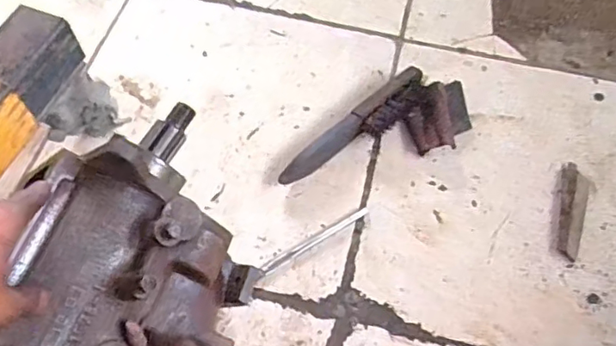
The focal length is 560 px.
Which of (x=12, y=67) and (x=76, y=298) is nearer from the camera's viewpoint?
(x=76, y=298)

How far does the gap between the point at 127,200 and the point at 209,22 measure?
0.437m

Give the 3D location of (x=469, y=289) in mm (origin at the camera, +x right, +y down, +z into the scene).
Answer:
(175, 127, 607)

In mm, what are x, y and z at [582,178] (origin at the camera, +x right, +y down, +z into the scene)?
(328, 7, 669)

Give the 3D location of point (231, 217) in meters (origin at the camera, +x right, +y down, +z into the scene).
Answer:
(-0.088, 0.051, 0.647)

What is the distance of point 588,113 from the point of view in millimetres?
726

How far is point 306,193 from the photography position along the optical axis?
0.665 meters

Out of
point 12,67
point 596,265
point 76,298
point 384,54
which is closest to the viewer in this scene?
point 76,298

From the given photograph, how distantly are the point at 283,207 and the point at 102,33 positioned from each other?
37.0 cm

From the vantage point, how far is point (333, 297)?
0.605 metres

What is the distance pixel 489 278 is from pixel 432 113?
8.34 inches

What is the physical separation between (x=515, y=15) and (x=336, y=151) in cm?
34.9

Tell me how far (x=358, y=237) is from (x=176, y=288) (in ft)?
0.796

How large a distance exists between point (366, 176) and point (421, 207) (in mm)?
76

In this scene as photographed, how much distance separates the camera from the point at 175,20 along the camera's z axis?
0.799 meters

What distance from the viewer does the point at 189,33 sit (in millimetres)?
786

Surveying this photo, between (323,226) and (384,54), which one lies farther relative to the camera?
(384,54)

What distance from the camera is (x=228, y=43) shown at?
0.779m

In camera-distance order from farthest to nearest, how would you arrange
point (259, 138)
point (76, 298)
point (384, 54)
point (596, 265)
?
1. point (384, 54)
2. point (259, 138)
3. point (596, 265)
4. point (76, 298)

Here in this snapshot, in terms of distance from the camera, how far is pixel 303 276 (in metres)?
0.614

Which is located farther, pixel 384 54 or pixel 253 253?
pixel 384 54

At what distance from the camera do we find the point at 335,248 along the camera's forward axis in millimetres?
631

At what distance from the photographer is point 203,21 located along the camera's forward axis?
80.0 centimetres
